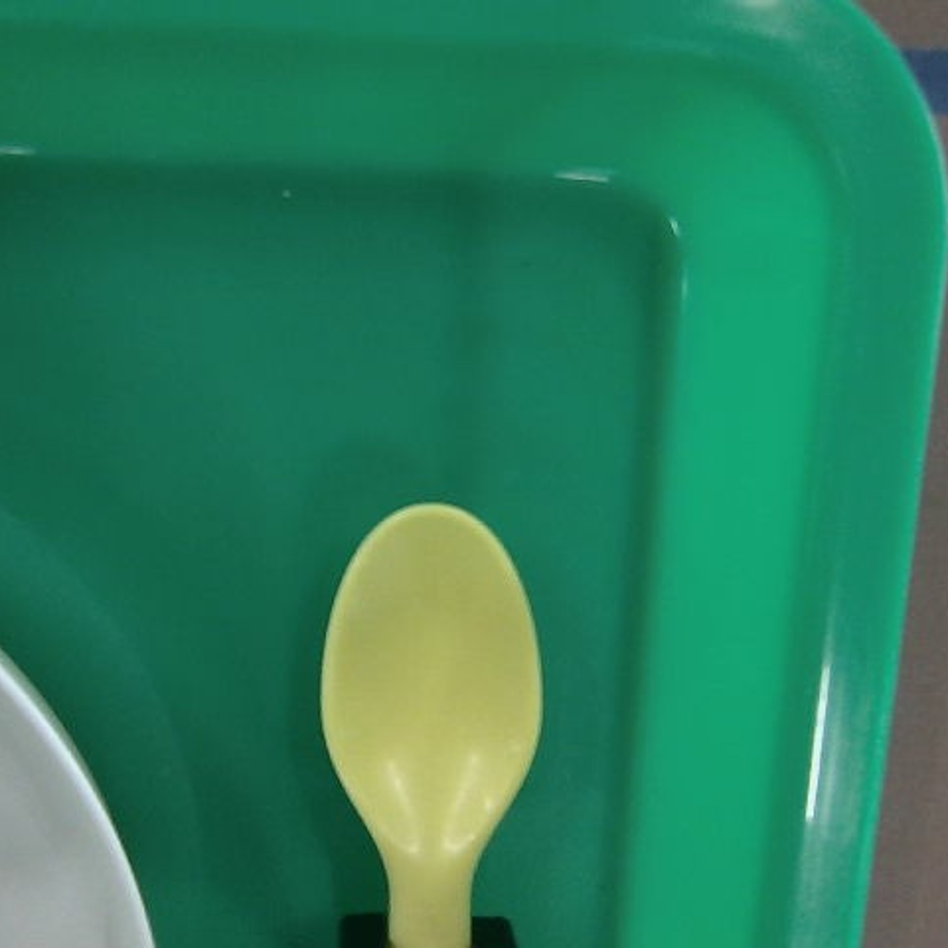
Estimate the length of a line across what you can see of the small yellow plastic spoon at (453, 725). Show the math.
Actual size ≈ 3.5 cm
Edge pixels: (324, 725), (538, 725)
Size in pixels = 538 - 324 = 214 px
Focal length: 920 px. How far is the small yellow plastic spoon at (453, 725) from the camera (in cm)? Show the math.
Distance from the camera = focal length · actual size / size in pixels = 920 · 3.5 / 214 = 15.0 cm
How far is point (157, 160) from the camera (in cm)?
14.6
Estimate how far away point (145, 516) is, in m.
0.154
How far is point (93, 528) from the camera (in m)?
0.154
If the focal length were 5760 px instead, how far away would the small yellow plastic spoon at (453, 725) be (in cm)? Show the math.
Distance from the camera = focal length · actual size / size in pixels = 5760 · 3.5 / 214 = 94.2 cm
